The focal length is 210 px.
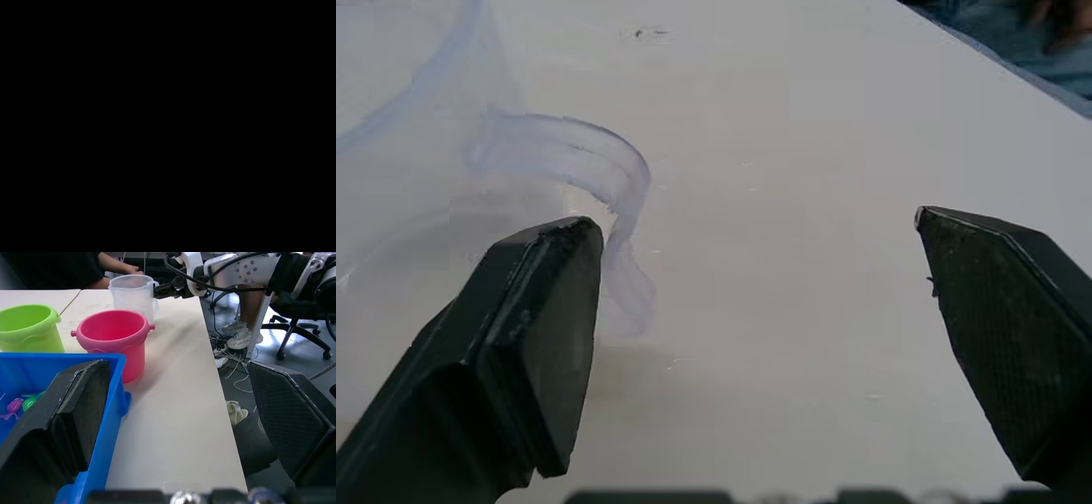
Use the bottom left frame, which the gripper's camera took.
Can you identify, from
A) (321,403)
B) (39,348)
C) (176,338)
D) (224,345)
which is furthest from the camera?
(224,345)

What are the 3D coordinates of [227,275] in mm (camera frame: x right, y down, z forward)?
(108, -184, 369)

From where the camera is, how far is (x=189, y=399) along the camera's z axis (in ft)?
1.09

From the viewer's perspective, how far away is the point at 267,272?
13.49 inches

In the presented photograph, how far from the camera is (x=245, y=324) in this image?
141.4 centimetres

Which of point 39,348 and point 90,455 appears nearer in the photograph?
point 90,455

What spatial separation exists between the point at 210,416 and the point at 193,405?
3.2 centimetres

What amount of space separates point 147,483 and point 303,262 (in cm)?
39.2

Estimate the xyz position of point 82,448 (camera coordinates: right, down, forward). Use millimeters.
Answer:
(-27, 23, 65)

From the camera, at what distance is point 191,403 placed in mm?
328

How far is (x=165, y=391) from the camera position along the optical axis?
1.134 feet

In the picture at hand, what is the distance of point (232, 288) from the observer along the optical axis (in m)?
0.39

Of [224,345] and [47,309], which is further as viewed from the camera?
[224,345]

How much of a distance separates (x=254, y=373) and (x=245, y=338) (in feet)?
4.59

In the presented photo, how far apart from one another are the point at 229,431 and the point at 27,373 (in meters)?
0.31

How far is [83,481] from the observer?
0.543ft

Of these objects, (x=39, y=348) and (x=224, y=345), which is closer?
(x=39, y=348)

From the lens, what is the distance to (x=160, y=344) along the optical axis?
17.53 inches

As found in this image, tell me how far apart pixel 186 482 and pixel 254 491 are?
21.7 centimetres

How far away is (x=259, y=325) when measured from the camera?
50.14 inches

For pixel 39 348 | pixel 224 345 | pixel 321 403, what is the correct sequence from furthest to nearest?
pixel 224 345 > pixel 39 348 > pixel 321 403

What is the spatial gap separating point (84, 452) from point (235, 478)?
0.23 meters

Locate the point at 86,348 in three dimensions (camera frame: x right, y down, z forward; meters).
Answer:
(-0.122, -0.042, 0.306)
